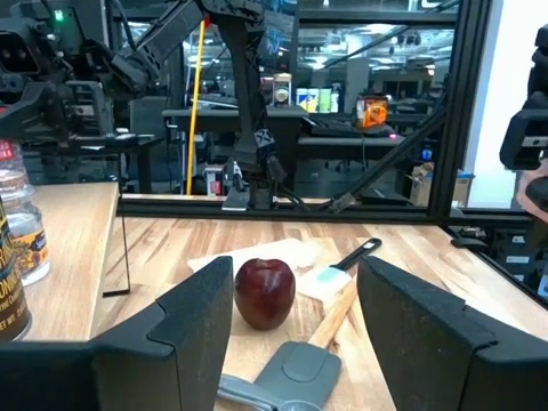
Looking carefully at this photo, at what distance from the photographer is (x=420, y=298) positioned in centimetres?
7.6

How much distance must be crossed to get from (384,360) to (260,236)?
2.118ft

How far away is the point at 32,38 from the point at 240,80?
13.99 inches

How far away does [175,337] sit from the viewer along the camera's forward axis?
0.197 feet

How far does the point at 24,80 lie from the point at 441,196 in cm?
76.2

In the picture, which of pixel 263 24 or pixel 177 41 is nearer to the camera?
pixel 177 41

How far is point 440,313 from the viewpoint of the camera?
6.9 centimetres

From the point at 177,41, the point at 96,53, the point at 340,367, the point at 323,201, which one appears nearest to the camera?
the point at 340,367

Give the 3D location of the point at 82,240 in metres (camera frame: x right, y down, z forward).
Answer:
(-0.143, 0.026, 0.266)

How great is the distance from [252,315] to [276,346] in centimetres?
4.7

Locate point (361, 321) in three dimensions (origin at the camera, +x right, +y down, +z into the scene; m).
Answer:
(0.107, 0.143, 0.460)

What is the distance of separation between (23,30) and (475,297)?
2.098 feet

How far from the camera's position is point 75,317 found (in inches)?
6.73

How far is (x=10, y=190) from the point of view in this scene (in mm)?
186

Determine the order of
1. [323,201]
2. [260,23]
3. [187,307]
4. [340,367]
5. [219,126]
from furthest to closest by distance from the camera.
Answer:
[219,126], [323,201], [260,23], [340,367], [187,307]

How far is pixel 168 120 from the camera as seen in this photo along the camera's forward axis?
1.206 m

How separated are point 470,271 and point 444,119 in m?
0.315

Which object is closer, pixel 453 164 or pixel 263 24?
pixel 263 24

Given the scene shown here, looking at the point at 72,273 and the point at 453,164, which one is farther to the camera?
the point at 453,164

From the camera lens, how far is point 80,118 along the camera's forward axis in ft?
1.265

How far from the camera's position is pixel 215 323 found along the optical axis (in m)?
0.080

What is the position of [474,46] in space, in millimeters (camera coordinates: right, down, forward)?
(368, -294, 700)

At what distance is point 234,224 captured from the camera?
2.606 feet
